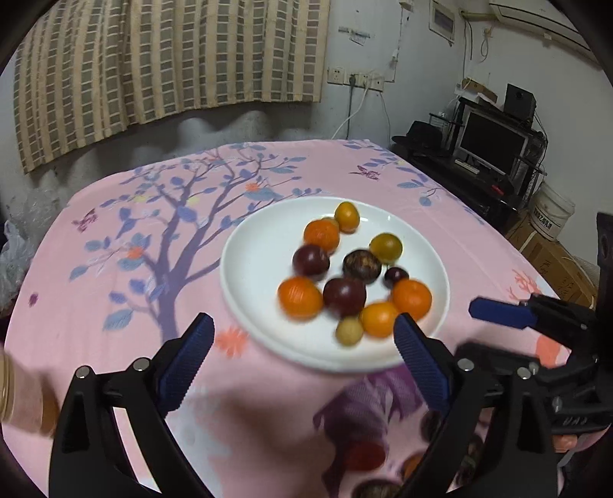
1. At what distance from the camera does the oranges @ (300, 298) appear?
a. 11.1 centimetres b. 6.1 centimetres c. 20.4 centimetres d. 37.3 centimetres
c
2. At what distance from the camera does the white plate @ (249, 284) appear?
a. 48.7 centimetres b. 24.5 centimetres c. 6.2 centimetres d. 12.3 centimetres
b
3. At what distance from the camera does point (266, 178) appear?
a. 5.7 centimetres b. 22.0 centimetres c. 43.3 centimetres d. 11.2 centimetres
c
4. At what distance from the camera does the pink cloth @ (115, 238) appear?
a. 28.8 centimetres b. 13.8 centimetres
a
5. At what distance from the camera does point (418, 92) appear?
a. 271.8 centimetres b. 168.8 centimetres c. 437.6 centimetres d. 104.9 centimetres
d
